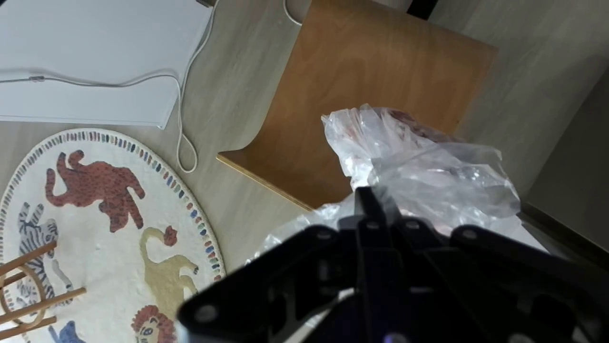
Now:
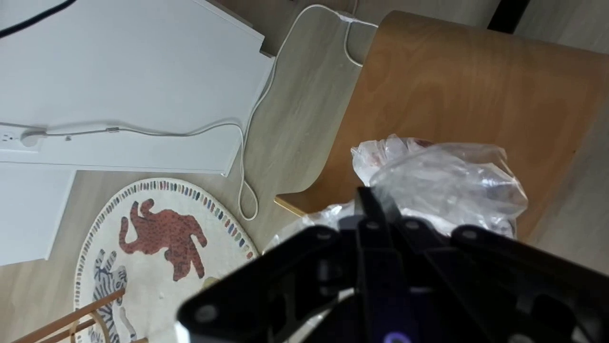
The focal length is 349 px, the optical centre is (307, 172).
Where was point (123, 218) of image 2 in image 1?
[49, 170]
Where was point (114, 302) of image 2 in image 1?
[45, 255]
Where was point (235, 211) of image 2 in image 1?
[174, 164]
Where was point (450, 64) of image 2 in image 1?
[371, 42]
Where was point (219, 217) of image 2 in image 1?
[156, 169]
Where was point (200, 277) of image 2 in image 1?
[138, 228]
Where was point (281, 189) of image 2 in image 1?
[221, 143]
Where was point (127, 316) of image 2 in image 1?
[61, 267]
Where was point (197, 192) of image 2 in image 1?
[132, 144]
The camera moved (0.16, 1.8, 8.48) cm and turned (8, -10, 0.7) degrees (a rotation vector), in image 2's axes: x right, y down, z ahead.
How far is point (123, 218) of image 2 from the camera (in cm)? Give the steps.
Same point in image 1: (49, 170)
Lens distortion: small
With the camera's turn undone = (49, 170) rotated by (-8, 10, -0.7) degrees = (132, 219)
Parallax in x = 132 - 123 = 9 px, too small to triangulate
Depth ≈ 182.8 cm
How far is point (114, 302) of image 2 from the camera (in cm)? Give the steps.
Same point in image 1: (45, 255)
Lens distortion: small
With the camera's turn undone = (45, 255) rotated by (-8, 10, -0.7) degrees = (123, 299)
Parallax in x = 123 - 114 = 9 px, too small to triangulate
Depth ≈ 185.5 cm
